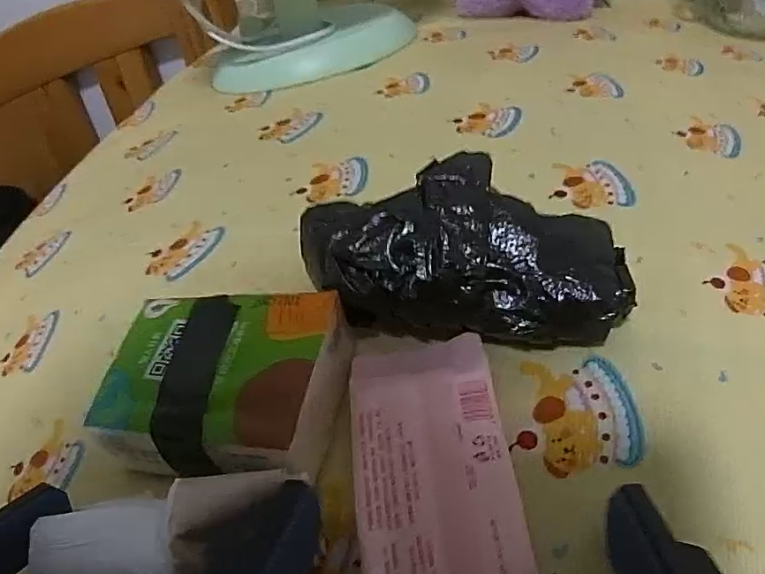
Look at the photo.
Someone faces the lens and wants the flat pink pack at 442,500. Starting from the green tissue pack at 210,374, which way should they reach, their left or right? left
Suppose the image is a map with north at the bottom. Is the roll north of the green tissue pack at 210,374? yes
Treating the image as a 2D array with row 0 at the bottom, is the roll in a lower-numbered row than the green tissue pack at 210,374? yes
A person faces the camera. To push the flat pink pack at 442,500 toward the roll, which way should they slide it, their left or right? right
